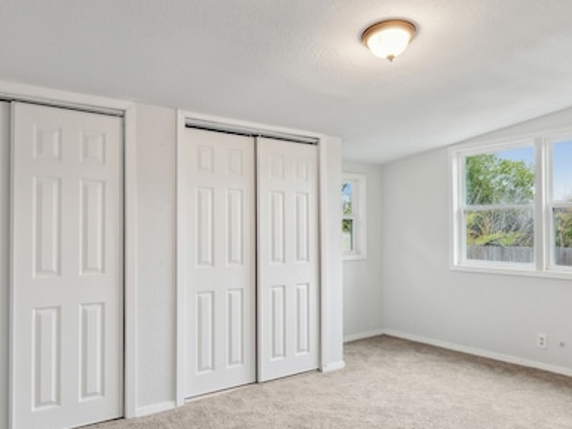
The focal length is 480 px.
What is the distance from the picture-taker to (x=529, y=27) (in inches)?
102

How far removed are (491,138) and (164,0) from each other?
3438 millimetres

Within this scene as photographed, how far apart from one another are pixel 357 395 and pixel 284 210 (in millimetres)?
1590

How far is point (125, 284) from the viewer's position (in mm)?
3294

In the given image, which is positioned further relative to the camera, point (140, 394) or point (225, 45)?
point (140, 394)

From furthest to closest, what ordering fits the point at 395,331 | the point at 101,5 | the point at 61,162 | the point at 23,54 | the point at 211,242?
the point at 395,331
the point at 211,242
the point at 61,162
the point at 23,54
the point at 101,5

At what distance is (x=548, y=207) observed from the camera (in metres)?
4.15

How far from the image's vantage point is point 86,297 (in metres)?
3.19

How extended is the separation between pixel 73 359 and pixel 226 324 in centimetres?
108

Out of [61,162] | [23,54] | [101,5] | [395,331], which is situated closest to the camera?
[101,5]

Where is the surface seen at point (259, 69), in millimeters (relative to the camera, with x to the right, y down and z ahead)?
(-153, -878, 2961)

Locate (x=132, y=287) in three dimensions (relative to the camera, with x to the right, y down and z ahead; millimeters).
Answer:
(-1004, 486, 3301)

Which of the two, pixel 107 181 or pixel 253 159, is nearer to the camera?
pixel 107 181

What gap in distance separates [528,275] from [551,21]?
2.43 meters

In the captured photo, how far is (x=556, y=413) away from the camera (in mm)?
3067

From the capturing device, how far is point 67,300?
3122mm

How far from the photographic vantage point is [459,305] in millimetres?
4791

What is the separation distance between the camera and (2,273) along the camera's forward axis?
9.72ft

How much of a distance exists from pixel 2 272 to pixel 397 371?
3.05m

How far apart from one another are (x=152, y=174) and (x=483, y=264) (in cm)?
326

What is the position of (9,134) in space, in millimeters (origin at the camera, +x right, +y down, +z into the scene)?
(-1610, -468, 2998)

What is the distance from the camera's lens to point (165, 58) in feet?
9.08
